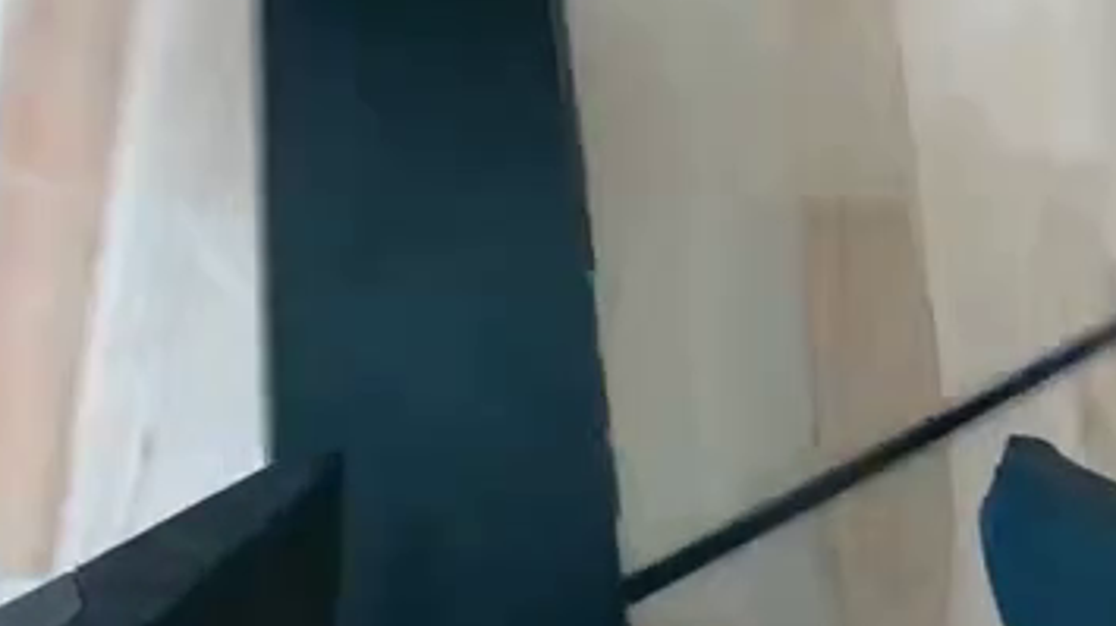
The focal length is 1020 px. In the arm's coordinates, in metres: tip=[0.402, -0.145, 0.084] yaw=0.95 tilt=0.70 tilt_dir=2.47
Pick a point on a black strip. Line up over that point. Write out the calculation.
Black strip: pixel (825, 486)
Where the gripper would land: (625, 543)
Gap right in the picture ≈ 0.046 m
Gap up in the picture ≈ 0.018 m
Picture right, in the arm's axes = (cos(yaw), sin(yaw)) = (cos(0.95), sin(0.95)) = (0.582, 0.813)
Picture up, in the arm's axes = (-sin(yaw), cos(yaw)) = (-0.813, 0.582)
Move = gap right × picture right + gap up × picture up = 0.046 × (0.582, 0.813) + 0.018 × (-0.813, 0.582) = (0.012, 0.048) m
Target = tip + move = (0.402, -0.145) + (0.012, 0.048) = (0.414, -0.097) m
Distance to move = √(0.012² + 0.048²) = 0.049 m
Lined up before the move (within 0.02 m)? 0.049 ≥ 0.02, so no
